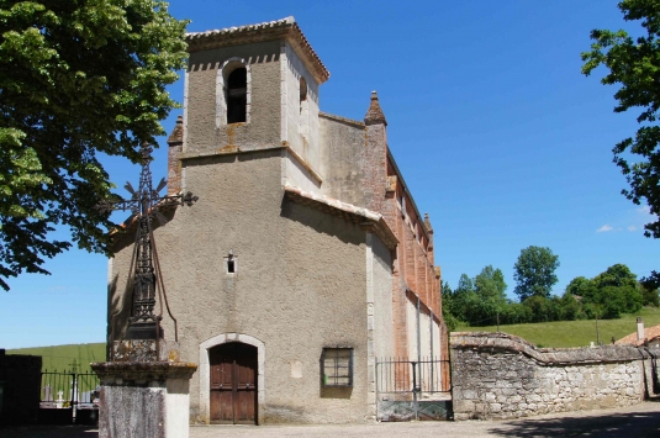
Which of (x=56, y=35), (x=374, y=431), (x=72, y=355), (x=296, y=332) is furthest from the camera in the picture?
(x=72, y=355)

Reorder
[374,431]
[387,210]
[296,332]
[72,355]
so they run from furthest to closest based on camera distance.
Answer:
[72,355], [387,210], [296,332], [374,431]

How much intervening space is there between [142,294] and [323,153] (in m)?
14.5

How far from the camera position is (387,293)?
19000 millimetres

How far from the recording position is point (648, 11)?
13.6 metres

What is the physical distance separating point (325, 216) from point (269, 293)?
258 cm

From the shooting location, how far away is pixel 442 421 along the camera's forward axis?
15.7 metres

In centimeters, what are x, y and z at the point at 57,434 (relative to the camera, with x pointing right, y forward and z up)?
(-639, 1487, -506)

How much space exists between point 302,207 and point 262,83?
4268 mm

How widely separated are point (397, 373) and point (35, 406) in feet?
34.3

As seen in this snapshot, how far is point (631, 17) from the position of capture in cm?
1389

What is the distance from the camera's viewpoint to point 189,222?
1854cm

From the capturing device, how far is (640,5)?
13546 mm

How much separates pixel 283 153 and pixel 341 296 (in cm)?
448

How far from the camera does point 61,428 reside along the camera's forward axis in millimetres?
16260

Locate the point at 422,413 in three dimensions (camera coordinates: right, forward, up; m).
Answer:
(2.30, 16.20, -4.87)

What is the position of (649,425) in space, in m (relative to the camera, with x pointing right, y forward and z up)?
(6.43, 13.26, -4.15)

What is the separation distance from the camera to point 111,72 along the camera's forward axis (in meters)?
12.0

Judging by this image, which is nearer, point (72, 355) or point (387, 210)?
point (387, 210)

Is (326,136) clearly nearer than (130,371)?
No

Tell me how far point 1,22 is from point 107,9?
164 centimetres

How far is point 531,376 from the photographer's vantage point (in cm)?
1540
